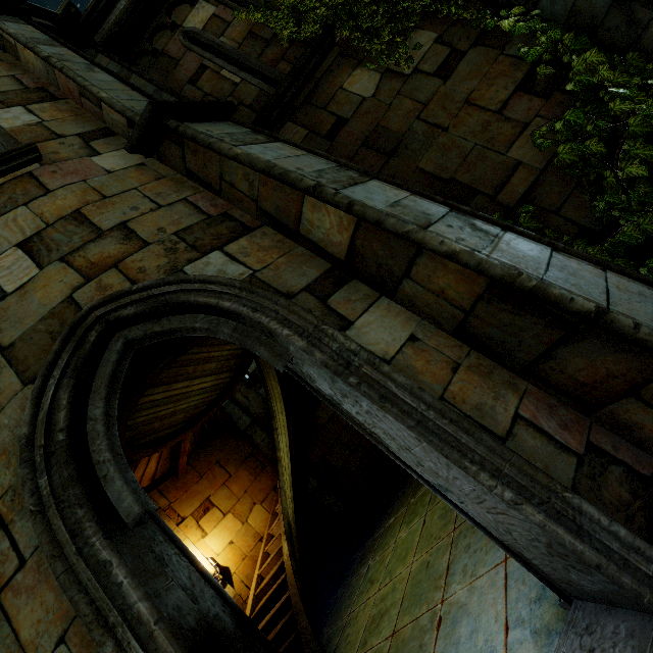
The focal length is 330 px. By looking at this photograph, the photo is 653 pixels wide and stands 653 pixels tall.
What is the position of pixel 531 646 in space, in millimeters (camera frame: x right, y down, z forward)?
(1568, 2451, 2502)

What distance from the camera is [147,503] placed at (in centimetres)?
215

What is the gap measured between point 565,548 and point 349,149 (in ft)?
15.6

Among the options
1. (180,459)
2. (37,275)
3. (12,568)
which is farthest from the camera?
(180,459)

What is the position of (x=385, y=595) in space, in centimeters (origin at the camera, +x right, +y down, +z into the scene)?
(99, 454, 551)

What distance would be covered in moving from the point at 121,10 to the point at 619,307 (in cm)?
853

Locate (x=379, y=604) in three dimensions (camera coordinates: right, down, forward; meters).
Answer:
(0.88, 4.67, 5.48)

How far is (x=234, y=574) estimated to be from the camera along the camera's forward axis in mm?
8516

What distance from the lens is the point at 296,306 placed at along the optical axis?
7.93 feet

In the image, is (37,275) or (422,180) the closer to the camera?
(37,275)

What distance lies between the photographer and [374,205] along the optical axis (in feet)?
8.32

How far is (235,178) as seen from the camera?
3131 mm

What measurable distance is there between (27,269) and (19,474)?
1.63 m

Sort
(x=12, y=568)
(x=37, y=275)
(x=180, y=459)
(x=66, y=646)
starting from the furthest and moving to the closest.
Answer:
(x=180, y=459) → (x=37, y=275) → (x=12, y=568) → (x=66, y=646)

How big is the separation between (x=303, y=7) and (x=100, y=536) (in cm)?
692

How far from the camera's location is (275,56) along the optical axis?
5.31 meters

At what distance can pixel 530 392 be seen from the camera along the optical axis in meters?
2.34

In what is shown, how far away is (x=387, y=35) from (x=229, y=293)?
4.66 metres

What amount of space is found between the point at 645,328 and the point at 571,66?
3990 mm

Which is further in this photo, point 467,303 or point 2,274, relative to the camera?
point 2,274

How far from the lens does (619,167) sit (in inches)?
132

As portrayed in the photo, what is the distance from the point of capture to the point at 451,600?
3781mm
